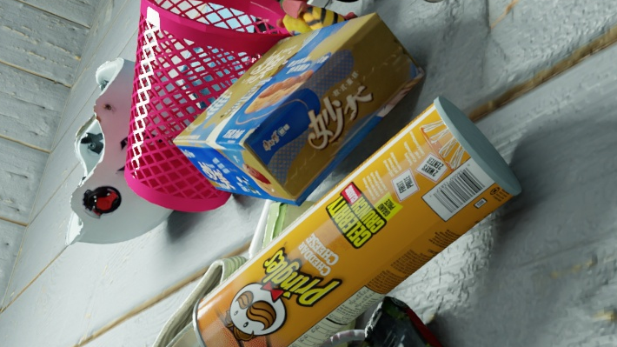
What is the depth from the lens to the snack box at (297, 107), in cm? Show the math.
Edge pixels: (218, 188), (389, 28)
True span across the view ~ 20.5 cm
Apparent span = sqrt((389 - 218)**2 + (188 - 28)**2) = 234 px
Focal length ~ 800 px
Distance from the camera = focal length * true span / apparent span = 800 * 20.5 / 234 = 70.1 cm
